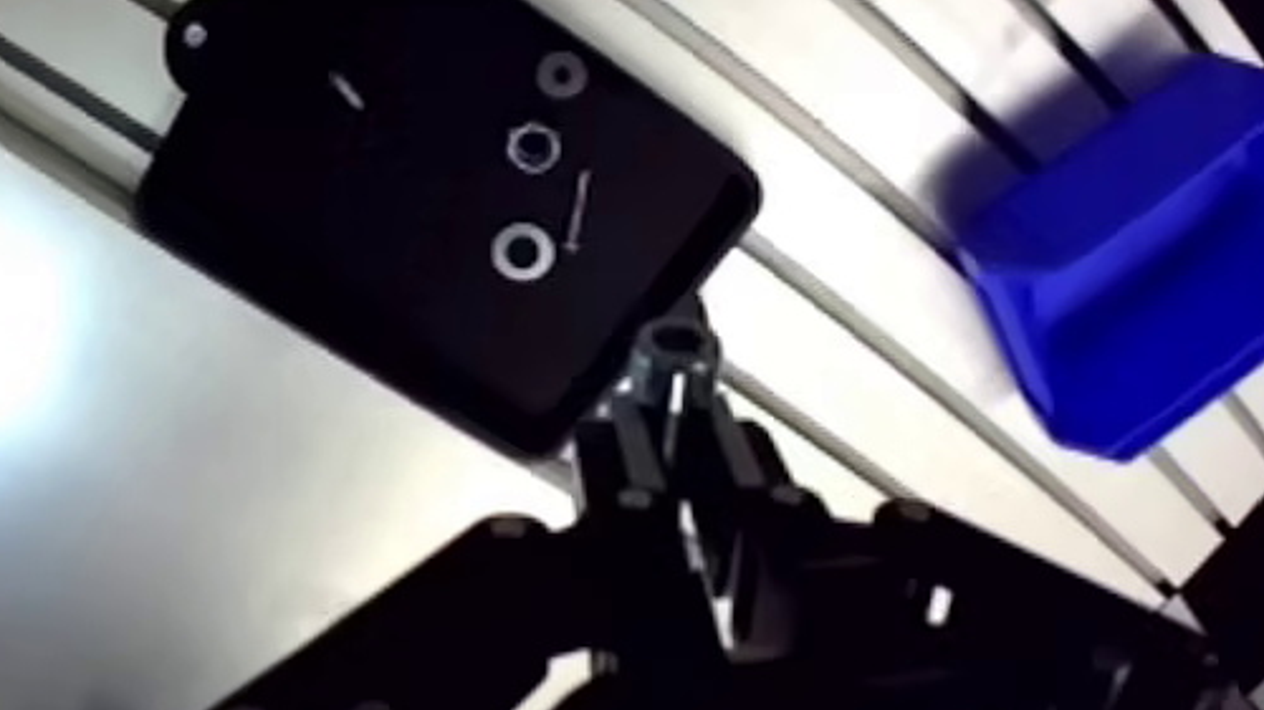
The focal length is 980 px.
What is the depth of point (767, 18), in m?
0.337
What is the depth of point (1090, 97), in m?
0.342
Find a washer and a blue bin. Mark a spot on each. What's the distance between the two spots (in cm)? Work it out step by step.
Washer: pixel (516, 246), depth ≈ 37.2 cm
Blue bin: pixel (1161, 256), depth ≈ 36.6 cm
Offset in the image plane ≈ 29.6 cm
Depth offset = 37.2 - 36.6 = 0.6 cm
Distance = √(offset in the image plane² + depth offset²) = √(29.6² + 0.6²) = 29.6 cm
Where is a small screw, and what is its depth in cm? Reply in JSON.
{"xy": [345, 89], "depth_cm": 34.3}
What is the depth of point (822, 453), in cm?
41.9
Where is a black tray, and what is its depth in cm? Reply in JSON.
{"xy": [317, 193], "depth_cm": 36.3}
